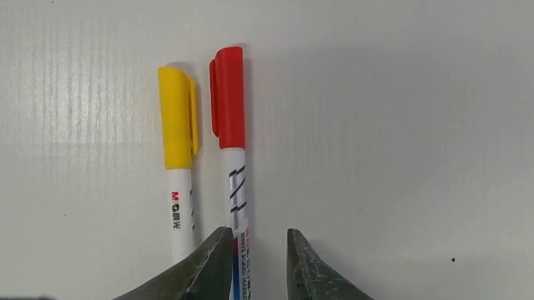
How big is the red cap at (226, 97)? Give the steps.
Physical size: about 4.1 cm
Endpoints: (226, 48), (228, 147)
Apparent size = sqrt((228 - 226)^2 + (147 - 48)^2) = 99 px
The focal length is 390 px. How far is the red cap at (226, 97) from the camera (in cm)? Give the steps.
Depth = focal length * physical size / apparent size = 390 * 4.1 / 99 = 16.2 cm
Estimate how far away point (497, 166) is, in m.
0.17
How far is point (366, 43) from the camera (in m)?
0.17
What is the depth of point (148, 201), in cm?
16.5
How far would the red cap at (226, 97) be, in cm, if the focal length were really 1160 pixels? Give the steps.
Depth = focal length * physical size / apparent size = 1160 * 4.1 / 99 = 48.0 cm
